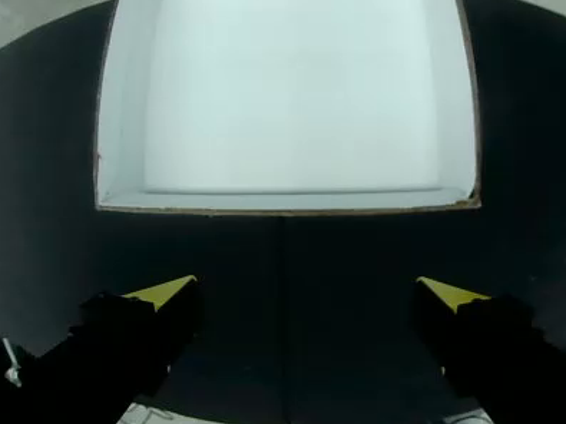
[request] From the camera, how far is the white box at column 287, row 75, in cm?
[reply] 33.3
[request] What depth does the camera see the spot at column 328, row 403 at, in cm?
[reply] 39.3
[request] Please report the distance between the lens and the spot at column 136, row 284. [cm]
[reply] 39.2
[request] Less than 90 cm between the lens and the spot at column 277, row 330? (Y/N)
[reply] Y.
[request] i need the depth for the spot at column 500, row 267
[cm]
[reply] 34.0
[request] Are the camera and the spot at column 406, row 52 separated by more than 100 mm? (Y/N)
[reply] Y.
